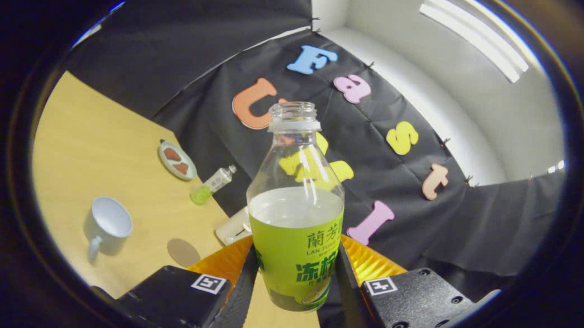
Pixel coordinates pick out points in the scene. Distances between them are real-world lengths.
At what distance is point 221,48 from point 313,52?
0.61 m

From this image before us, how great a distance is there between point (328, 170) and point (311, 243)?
52 millimetres

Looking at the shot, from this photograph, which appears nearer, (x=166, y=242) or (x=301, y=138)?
(x=301, y=138)

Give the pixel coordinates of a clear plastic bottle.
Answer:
(296, 210)

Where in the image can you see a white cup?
(107, 228)

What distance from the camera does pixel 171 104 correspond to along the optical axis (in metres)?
0.88

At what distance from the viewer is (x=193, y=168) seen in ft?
2.45

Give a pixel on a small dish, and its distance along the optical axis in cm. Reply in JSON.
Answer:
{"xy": [177, 160], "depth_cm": 67.4}

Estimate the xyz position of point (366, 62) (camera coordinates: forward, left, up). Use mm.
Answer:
(1022, -532, 855)

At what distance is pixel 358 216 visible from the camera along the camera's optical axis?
78.4cm

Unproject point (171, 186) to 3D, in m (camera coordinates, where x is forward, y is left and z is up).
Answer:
(0.546, 0.442, -0.092)

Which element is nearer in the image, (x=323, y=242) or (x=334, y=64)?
(x=323, y=242)

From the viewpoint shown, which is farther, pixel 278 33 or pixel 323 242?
pixel 278 33

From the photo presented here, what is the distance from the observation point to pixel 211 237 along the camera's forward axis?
0.52 m

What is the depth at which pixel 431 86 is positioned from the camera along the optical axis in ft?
3.29

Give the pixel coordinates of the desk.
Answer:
(100,138)

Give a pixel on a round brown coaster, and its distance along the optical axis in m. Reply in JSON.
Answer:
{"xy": [183, 251], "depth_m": 0.342}

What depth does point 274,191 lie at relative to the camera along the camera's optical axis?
102 millimetres

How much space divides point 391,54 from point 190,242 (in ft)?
6.06

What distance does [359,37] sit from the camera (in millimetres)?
1097

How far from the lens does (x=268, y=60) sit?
38.68 inches

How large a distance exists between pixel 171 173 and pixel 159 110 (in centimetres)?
62.0
